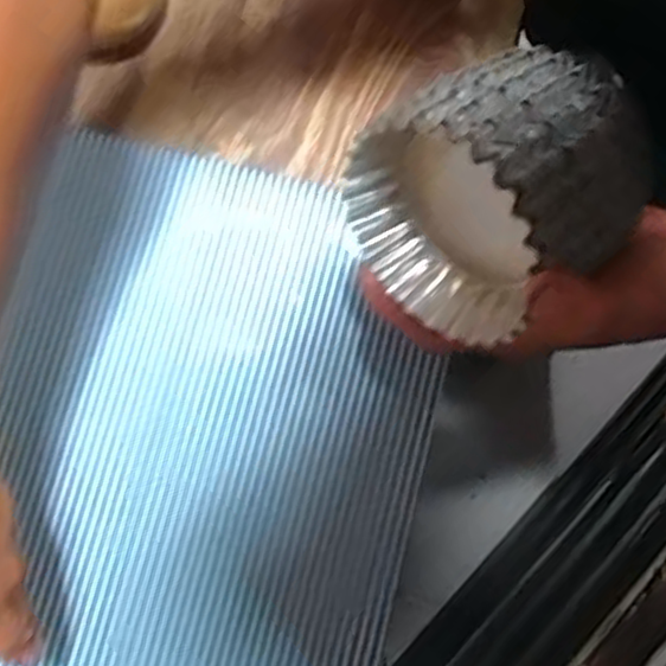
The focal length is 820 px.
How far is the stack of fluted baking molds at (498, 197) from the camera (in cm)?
35.9
